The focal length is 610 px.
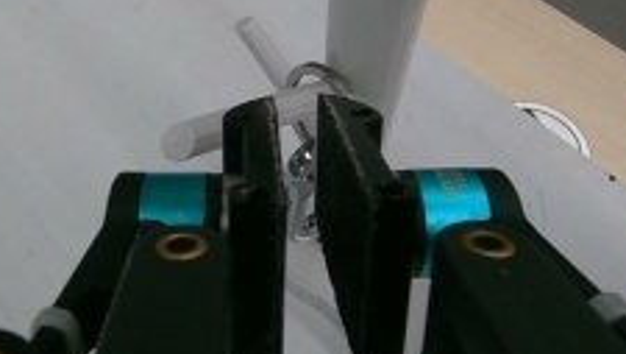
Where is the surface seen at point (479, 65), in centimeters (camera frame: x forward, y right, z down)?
(33.5, 8.8, -6.0)

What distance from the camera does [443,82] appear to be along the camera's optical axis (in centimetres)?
30.9

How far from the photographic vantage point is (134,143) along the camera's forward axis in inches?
11.54

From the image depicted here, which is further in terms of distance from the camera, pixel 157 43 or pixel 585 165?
pixel 157 43

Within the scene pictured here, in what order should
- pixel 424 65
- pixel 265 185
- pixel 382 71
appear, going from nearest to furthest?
pixel 265 185, pixel 382 71, pixel 424 65

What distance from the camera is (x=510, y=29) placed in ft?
1.144

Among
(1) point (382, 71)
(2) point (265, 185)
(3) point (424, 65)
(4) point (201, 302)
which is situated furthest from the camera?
(3) point (424, 65)

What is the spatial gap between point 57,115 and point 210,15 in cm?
9.9

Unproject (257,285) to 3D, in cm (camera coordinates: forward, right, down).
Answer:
(8.0, -0.7, 1.4)

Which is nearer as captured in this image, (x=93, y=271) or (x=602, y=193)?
(x=93, y=271)

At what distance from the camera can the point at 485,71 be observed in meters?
0.333

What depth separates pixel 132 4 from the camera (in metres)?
0.328

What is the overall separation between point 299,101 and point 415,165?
6.65 inches

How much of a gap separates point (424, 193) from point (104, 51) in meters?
0.272

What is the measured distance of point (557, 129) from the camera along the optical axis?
0.318 meters

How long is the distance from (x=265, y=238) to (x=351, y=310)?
0.055 ft

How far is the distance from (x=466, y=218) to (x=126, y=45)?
274 mm

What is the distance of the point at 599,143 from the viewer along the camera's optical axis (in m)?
0.316

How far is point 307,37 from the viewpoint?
0.322 m

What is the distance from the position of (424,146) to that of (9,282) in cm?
20.1

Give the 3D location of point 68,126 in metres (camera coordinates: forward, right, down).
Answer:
(0.296, -0.125, -0.025)

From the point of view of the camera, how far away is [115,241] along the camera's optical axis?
3.08 inches

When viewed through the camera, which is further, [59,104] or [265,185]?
[59,104]
